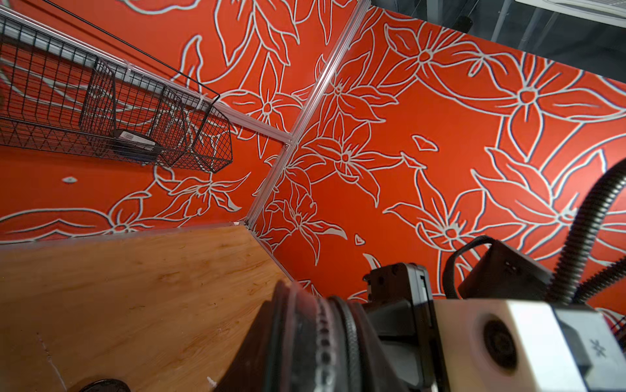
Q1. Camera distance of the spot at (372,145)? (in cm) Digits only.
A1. 77.0

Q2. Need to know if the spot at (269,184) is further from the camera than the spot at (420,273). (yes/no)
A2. Yes

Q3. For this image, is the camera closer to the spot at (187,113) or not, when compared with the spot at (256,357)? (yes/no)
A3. No

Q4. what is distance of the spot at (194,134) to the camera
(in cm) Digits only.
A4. 59.3

